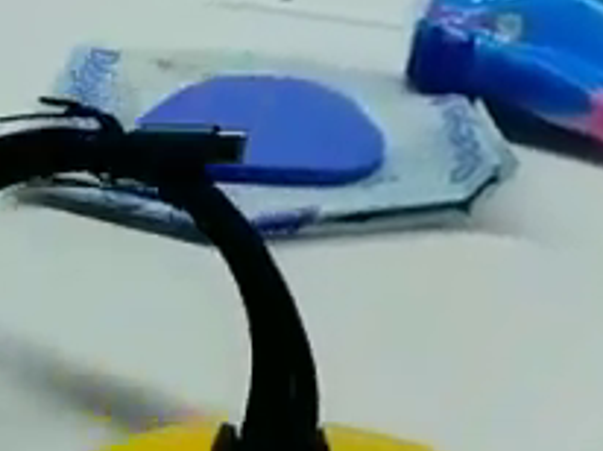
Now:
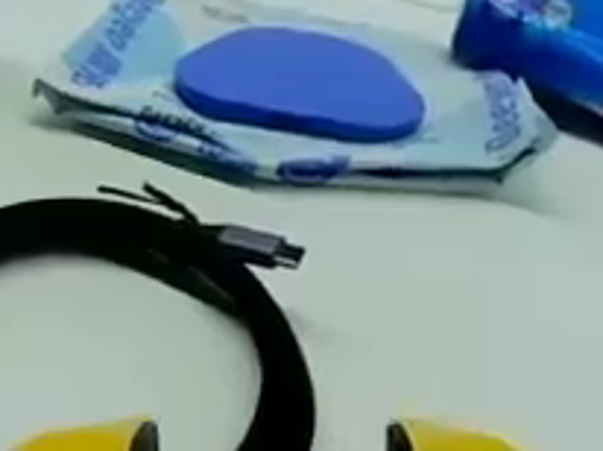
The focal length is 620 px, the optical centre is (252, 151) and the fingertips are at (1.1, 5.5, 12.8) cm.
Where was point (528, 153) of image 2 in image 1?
[491, 182]
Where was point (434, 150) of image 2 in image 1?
[400, 189]
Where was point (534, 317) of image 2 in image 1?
[510, 346]
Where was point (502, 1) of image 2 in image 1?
[452, 24]
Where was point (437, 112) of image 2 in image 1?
[399, 146]
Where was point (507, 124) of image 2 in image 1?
[468, 153]
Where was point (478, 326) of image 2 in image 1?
[456, 362]
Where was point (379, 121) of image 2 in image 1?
[342, 163]
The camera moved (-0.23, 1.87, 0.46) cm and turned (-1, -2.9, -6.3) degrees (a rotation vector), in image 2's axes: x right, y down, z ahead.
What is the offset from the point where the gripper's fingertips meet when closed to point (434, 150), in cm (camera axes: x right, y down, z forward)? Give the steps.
Same point in image 1: (400, 189)
Lens distortion: small
Without the rotation = (400, 189) rotated by (1, 2.9, 6.3) degrees = (429, 197)
Shift in y = 197 - 150 = 47 px
Pixels from centre = 197 - 151 = 46 px
Depth = (focal length × move down - pixels from centre × move ahead) / shift = (620 × 1.87 - 46 × 0.46) / 47 = (1159.4 - 21.16) / 47 = 1138.24 / 47 = 24.2 cm
Right of the camera ≈ 7.4 cm
Down from the camera ≈ 0.0 cm
From the fingertips = (right, down, depth) - fingertips = (7.4, 0.0, 24.2) - (1.1, 5.5, 12.8) = (6.3, -5.5, 11.4) cm
Between the fingers? no
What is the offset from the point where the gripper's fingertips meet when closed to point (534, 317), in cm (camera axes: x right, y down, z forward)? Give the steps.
Same point in image 1: (510, 346)
Lens distortion: too large to triangulate
Estimated depth ≈ 18.6 cm
Right of the camera ≈ 9.4 cm
Down from the camera ≈ 5.5 cm
From the fingertips = (right, down, depth) - fingertips = (9.4, 5.5, 18.6) - (1.1, 5.5, 12.8) = (8.3, 0.0, 5.8) cm
Between the fingers? no
